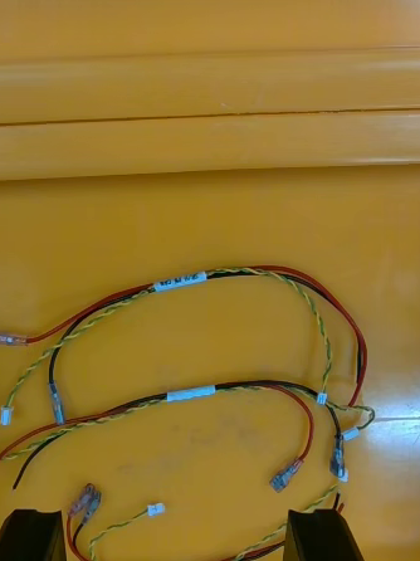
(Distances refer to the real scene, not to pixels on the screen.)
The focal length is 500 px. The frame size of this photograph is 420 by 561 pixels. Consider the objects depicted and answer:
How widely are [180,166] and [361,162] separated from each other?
53 millimetres

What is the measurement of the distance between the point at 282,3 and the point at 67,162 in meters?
0.108

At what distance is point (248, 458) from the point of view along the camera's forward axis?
262 millimetres

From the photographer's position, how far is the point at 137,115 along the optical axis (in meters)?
0.136

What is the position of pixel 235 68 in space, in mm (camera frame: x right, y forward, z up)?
(7, 135, 57)

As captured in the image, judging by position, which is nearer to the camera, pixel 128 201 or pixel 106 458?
pixel 128 201

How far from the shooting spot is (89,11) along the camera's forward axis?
0.181m

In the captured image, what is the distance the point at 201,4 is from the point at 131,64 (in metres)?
0.068

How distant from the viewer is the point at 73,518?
0.869 feet

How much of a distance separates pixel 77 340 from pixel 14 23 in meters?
0.134

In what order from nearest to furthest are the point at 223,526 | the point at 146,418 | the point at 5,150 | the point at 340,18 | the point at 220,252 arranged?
the point at 5,150, the point at 340,18, the point at 220,252, the point at 146,418, the point at 223,526

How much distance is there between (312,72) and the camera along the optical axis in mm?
136

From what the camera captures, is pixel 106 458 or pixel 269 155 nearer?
pixel 269 155

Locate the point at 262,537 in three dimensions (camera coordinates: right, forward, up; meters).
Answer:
(0.030, 0.282, -0.146)

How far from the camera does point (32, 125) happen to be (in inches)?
5.30

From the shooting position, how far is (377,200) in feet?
0.716

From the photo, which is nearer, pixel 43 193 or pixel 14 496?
pixel 43 193

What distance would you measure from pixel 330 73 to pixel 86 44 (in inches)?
3.88

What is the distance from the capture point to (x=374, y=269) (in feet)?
0.753

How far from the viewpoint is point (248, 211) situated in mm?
215

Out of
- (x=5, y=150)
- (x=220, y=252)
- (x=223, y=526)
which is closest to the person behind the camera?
(x=5, y=150)

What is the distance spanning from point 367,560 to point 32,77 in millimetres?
311

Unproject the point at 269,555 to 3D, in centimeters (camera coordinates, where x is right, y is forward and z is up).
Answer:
(3.4, 28.8, -15.9)
